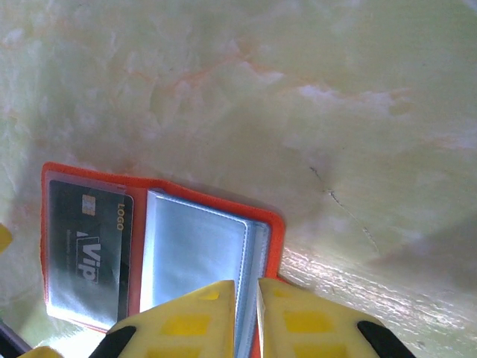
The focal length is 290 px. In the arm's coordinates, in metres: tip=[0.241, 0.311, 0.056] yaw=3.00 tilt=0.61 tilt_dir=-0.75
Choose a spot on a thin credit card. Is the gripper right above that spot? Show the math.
Thin credit card: at (90, 223)
Spot straight below the gripper: (292, 251)
Offset right in the image ≈ -0.111 m
Offset up in the image ≈ 0.007 m
Image right, in the arm's axes = (cos(yaw), sin(yaw)) = (cos(3.00), sin(3.00)) = (-0.990, 0.141)
Image up, in the arm's axes = (-sin(yaw), cos(yaw)) = (-0.141, -0.990)
Move = offset right × image right + offset up × image up = -0.111 × (-0.990, 0.141) + 0.007 × (-0.141, -0.990) = (0.109, -0.023) m
New position = tip + move = (0.241, 0.311) + (0.109, -0.023) = (0.350, 0.288) m
Distance to move = √(0.109² + (-0.023)²) = 0.111 m
Lined up (within 0.02 m)? 0.111 ≥ 0.02, so no
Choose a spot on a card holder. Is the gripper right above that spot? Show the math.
Card holder: at (194, 239)
Spot straight below the gripper: (292, 251)
Offset right in the image ≈ -0.046 m
Offset up in the image ≈ 0.004 m
Image right, in the arm's axes = (cos(yaw), sin(yaw)) = (cos(3.00), sin(3.00)) = (-0.990, 0.141)
Image up, in the arm's axes = (-sin(yaw), cos(yaw)) = (-0.141, -0.990)
Move = offset right × image right + offset up × image up = -0.046 × (-0.990, 0.141) + 0.004 × (-0.141, -0.990) = (0.045, -0.010) m
New position = tip + move = (0.241, 0.311) + (0.045, -0.010) = (0.286, 0.301) m
Distance to move = √(0.045² + (-0.010)²) = 0.046 m
Lined up (within 0.02 m)? 0.046 ≥ 0.02, so no
